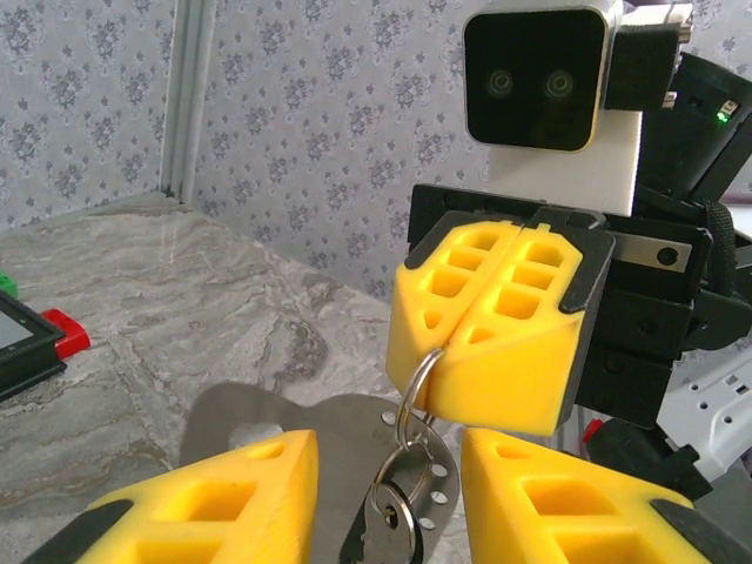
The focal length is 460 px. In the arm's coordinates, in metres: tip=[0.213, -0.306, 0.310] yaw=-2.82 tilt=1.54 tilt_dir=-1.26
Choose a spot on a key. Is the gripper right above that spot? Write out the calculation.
Key: pixel (390, 517)
Going straight down, the gripper lands: below the picture
Error right in the picture ≈ 0.008 m
Error up in the picture ≈ 0.003 m
Picture right, in the arm's axes = (cos(yaw), sin(yaw)) = (cos(-2.82), sin(-2.82)) = (-0.949, -0.316)
Picture up, in the arm's axes = (-sin(yaw), cos(yaw)) = (0.316, -0.949)
Move = error right · picture right + error up · picture up = 0.008 · (-0.949, -0.316) + 0.003 · (0.316, -0.949) = (-0.007, -0.005) m
New position = tip + move = (0.213, -0.306) + (-0.007, -0.005) = (0.206, -0.311) m
Distance to move = √((-0.007)² + (-0.005)²) = 0.009 m
Lined up (within 0.02 m)? 0.009 < 0.02, so yes
